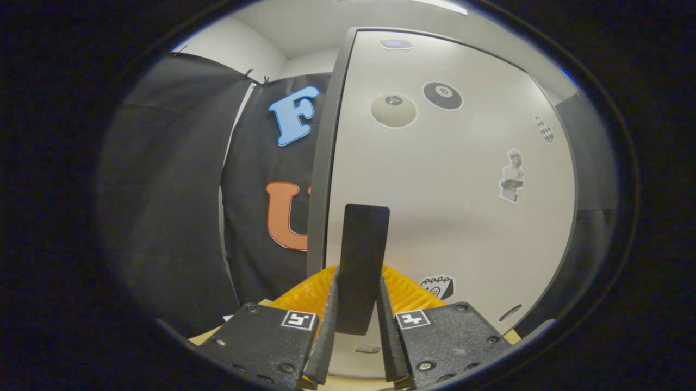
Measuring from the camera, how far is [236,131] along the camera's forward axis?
75.6cm

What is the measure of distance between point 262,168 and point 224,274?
0.72 meters

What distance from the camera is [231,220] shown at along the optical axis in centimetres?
73.7

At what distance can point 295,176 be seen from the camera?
0.74 metres

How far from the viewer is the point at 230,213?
73.9 cm

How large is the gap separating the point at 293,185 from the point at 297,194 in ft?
0.16

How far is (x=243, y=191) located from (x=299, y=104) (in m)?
0.59

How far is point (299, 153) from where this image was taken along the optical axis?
0.75 m

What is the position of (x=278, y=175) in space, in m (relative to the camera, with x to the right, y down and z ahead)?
(-0.342, -0.112, 0.743)

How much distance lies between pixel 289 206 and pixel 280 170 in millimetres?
195

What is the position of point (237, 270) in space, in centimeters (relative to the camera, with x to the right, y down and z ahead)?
(-64.7, 47.2, 73.7)

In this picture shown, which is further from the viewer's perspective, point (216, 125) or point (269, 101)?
point (269, 101)

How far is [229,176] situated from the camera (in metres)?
0.74

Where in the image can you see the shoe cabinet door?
(451,218)

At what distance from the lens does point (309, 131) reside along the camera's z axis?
29.64 inches

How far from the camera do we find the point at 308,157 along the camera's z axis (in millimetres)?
740
